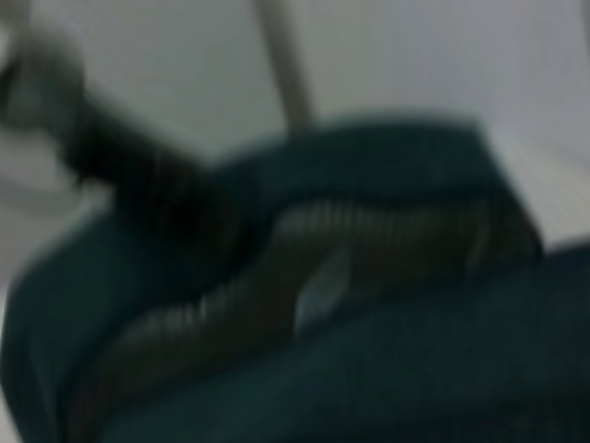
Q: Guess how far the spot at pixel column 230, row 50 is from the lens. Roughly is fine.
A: 1.45 meters.
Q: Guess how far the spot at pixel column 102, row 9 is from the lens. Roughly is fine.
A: 1.38 meters.
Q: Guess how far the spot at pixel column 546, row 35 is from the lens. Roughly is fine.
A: 0.62 meters.
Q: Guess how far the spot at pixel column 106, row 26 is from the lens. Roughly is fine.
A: 1.39 meters.
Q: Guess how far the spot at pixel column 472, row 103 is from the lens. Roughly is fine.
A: 0.77 meters.
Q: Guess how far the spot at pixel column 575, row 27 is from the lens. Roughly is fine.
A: 0.59 meters.
